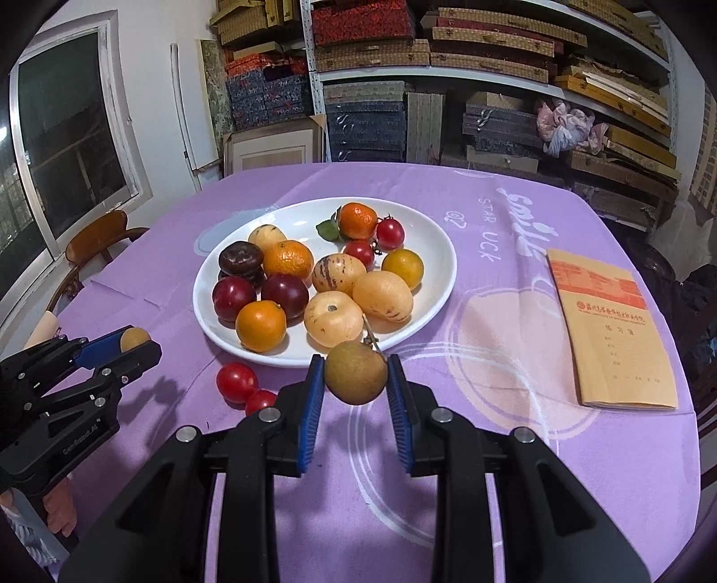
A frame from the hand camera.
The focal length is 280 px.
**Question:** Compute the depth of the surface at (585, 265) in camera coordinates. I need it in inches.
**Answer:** It's roughly 9.9 in from the lens.

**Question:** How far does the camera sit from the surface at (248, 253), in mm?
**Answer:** 242 mm.

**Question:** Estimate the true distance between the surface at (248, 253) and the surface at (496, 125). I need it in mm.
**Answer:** Somewhere around 1221 mm.

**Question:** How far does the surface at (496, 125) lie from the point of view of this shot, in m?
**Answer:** Roughly 0.920 m.

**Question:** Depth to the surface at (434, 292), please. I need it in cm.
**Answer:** I'd estimate 22.0 cm.

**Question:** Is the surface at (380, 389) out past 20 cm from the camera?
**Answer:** no

